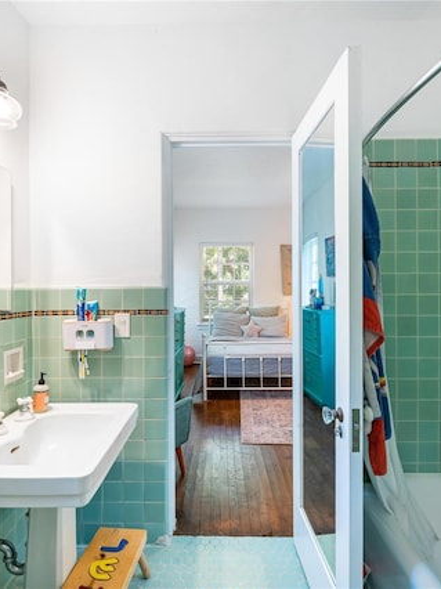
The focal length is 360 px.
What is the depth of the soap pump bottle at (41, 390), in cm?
160.3
